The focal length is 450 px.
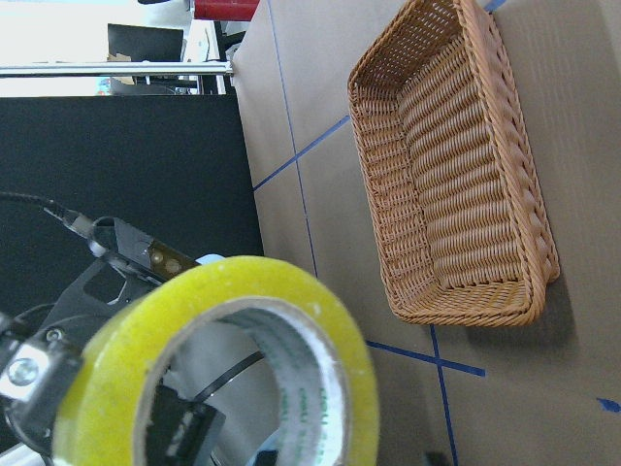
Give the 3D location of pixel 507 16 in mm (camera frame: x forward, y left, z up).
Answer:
(444, -195, 213)

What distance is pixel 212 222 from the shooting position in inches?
54.02

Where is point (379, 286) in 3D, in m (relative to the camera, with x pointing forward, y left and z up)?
(0.758, -0.115, -0.094)

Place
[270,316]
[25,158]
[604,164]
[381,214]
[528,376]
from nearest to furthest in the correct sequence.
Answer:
1. [270,316]
2. [604,164]
3. [528,376]
4. [381,214]
5. [25,158]

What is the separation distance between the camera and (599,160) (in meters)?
0.381

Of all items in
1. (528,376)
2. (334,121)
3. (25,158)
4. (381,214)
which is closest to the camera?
(528,376)

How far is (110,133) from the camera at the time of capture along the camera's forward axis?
1289 millimetres

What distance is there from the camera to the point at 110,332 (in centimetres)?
18.9

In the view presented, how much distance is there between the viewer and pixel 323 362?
23.6 cm

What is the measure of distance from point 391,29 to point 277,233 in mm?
794

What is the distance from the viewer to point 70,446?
165 millimetres

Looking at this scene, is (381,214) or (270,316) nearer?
(270,316)

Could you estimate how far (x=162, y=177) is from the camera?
133.2 cm

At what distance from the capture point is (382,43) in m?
0.535

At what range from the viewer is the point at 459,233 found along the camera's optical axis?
0.538m

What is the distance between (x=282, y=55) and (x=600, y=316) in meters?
0.833

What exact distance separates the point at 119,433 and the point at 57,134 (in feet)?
4.205

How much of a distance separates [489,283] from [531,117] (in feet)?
0.598

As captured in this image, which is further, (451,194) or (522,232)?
(451,194)

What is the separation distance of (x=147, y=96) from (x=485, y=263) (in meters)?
1.171

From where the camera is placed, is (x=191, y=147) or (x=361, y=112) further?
(x=191, y=147)

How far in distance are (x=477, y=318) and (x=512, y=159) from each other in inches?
6.30

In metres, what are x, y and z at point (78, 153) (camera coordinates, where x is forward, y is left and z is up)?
(1.248, 0.650, 0.216)
